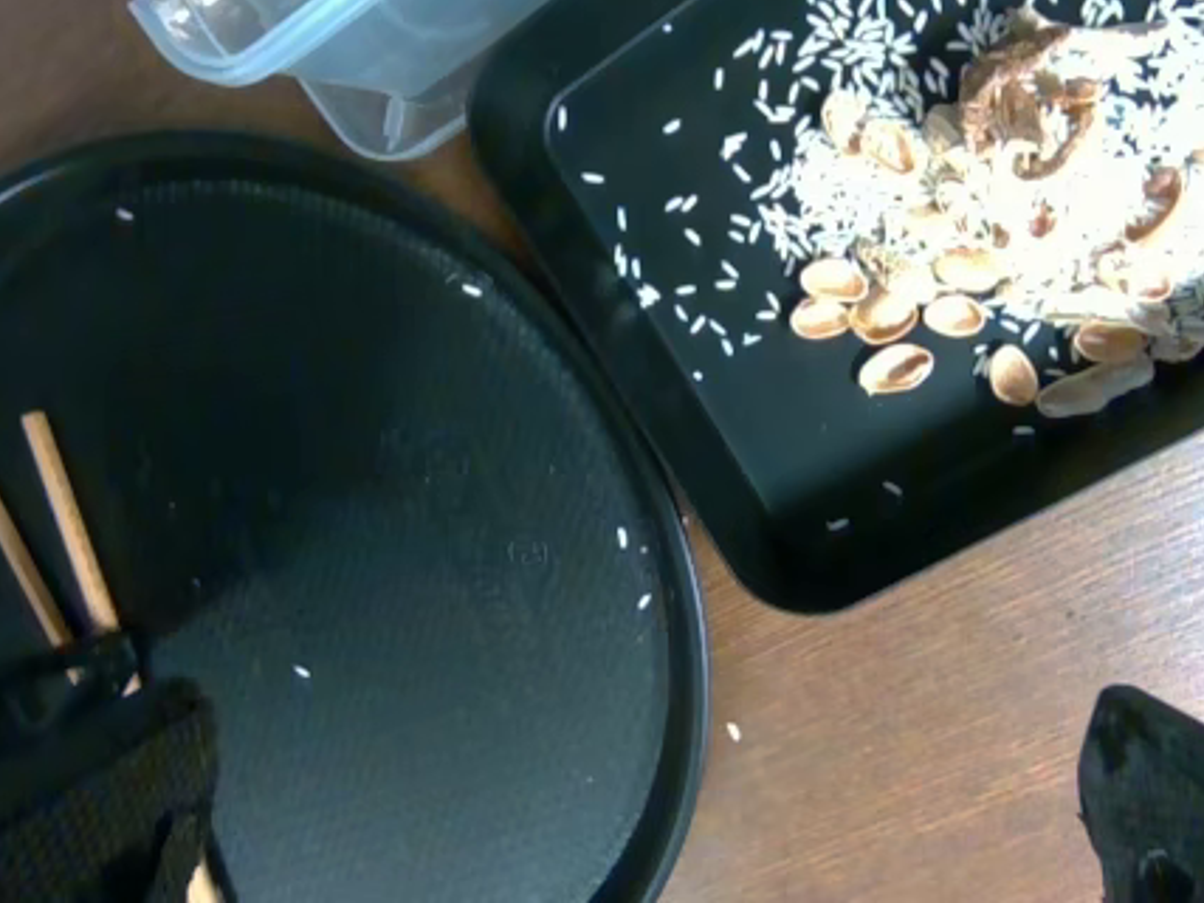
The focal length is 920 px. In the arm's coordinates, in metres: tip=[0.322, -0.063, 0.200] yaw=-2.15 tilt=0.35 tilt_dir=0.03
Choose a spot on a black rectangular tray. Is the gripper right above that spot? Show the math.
Black rectangular tray: pixel (793, 452)
Where the gripper would land: (779, 416)
Offset right in the picture ≈ 0.005 m
Offset up in the picture ≈ -0.012 m
Picture right, in the arm's axes = (cos(yaw), sin(yaw)) = (cos(-2.15), sin(-2.15)) = (-0.547, -0.837)
Picture up, in the arm's axes = (-sin(yaw), cos(yaw)) = (0.837, -0.547)
Move = offset right × picture right + offset up × picture up = 0.005 × (-0.547, -0.837) + (-0.012) × (0.837, -0.547) = (-0.013, 0.002) m
New position = tip + move = (0.322, -0.063) + (-0.013, 0.002) = (0.309, -0.061) m
Distance to move = √((-0.013)² + 0.002²) = 0.013 m
Lined up (within 0.02 m)? 0.013 < 0.02, so yes
